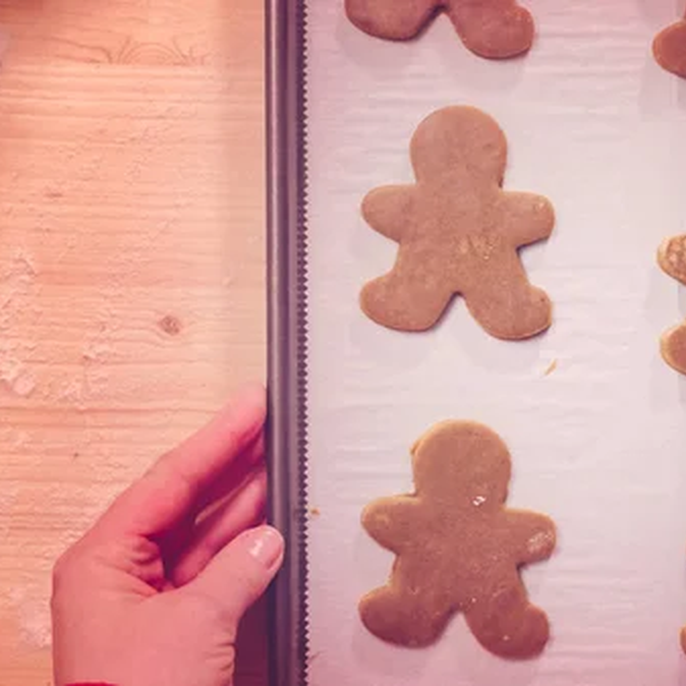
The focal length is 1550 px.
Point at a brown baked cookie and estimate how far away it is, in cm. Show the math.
Location: (459, 548)
Edge pixels: (452, 422), (483, 646)
Span in the image = √((483 − 452)² + (646 − 422)²) = 226 px
Real span ≈ 9.0 cm
Depth = focal length × real span ÷ span in the image = 1550 × 9.0 ÷ 226 = 61.7 cm
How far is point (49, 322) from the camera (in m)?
0.637
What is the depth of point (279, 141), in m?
0.606
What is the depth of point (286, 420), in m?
0.605
